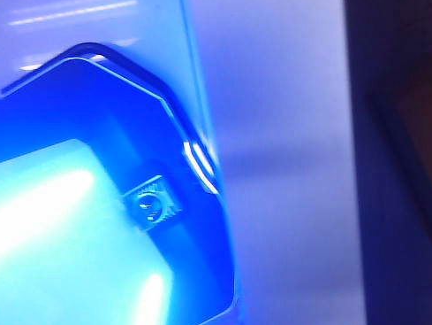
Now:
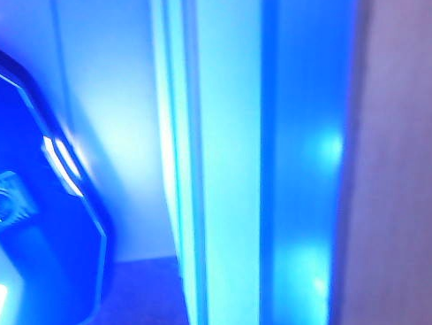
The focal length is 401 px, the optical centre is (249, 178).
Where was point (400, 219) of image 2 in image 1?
out of view
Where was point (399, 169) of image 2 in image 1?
out of view
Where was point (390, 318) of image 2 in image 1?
out of view
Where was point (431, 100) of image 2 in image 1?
out of view
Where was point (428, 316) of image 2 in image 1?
out of view
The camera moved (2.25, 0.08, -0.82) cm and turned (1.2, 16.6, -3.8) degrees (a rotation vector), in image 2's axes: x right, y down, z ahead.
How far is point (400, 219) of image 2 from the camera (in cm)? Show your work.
Same point in image 1: out of view, so can't triangulate
Depth by eye ≈ 5.4 cm
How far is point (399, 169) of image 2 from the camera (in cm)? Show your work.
Same point in image 1: out of view, so can't triangulate
Depth by eye ≈ 5.1 cm
